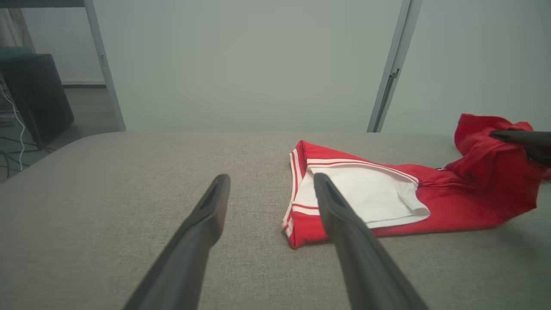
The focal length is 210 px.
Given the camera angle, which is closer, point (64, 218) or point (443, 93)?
point (64, 218)

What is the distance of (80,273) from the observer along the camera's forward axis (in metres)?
0.194

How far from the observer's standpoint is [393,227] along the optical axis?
0.247 meters

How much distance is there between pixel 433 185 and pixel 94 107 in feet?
8.595

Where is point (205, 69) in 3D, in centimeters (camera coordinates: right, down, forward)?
(-23.0, -31.5, 69.0)

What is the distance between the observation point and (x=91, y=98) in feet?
7.039

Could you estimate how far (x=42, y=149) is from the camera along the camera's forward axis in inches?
44.76

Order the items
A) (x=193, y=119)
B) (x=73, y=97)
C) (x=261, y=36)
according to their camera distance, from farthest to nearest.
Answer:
1. (x=73, y=97)
2. (x=193, y=119)
3. (x=261, y=36)

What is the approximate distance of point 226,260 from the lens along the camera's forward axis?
0.216 meters

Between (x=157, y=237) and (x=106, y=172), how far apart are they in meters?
0.179

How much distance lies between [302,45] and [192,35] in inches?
13.72

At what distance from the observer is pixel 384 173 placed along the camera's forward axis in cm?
30.1

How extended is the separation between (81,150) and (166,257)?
1.576 feet

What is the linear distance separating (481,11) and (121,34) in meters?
1.196

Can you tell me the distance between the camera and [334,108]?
817 mm

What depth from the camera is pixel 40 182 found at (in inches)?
11.89

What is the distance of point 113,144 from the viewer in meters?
0.409

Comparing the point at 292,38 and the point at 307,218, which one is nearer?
the point at 307,218

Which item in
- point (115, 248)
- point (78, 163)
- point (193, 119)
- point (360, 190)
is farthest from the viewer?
point (193, 119)

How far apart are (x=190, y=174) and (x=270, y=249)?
178 mm

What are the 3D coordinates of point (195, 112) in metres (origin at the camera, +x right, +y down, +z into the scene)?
(-0.289, -0.190, 0.756)

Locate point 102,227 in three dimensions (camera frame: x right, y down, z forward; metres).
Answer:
(-0.200, 0.072, 0.236)

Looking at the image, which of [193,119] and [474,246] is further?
[193,119]
